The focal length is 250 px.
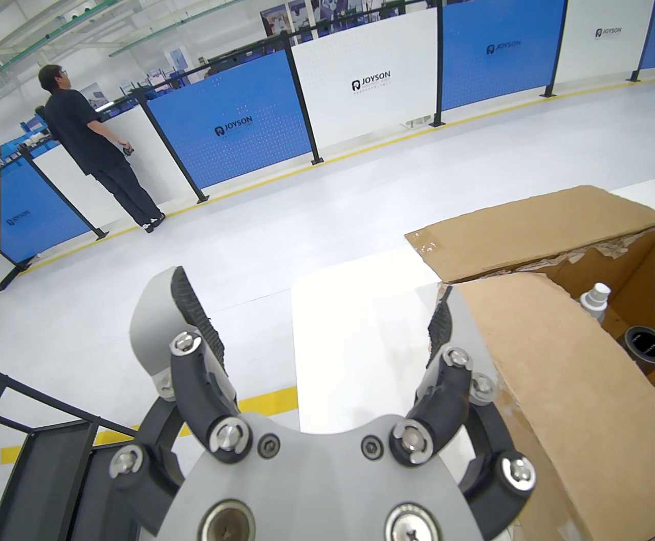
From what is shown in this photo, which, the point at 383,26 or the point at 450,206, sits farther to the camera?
the point at 383,26

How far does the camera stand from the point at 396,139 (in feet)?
8.546

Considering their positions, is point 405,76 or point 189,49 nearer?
point 405,76

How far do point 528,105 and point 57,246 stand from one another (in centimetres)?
586.8

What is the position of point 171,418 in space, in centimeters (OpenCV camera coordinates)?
(-5.0, 4.9, 8.1)

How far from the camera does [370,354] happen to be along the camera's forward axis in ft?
1.314

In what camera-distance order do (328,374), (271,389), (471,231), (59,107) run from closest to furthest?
(471,231), (328,374), (271,389), (59,107)

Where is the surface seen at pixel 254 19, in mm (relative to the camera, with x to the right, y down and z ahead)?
(-1065, -4271, 3784)

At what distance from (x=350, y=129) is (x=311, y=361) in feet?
8.960

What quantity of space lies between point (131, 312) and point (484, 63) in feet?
12.893

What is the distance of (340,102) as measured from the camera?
2350 mm

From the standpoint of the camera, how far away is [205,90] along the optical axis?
2.088m

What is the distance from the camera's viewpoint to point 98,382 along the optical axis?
1349 millimetres

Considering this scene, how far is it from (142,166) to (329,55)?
2084mm

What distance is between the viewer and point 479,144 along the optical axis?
212.3cm

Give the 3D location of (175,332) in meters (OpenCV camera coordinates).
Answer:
(-0.053, 0.021, 0.090)

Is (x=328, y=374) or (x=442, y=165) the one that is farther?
(x=442, y=165)

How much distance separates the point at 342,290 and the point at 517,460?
441mm

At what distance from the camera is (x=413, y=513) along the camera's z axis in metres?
0.051

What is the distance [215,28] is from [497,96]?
444.2cm

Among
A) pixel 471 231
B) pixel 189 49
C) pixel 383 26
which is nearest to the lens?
pixel 471 231

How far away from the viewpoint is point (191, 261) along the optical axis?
1935mm

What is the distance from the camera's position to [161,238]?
2347 millimetres
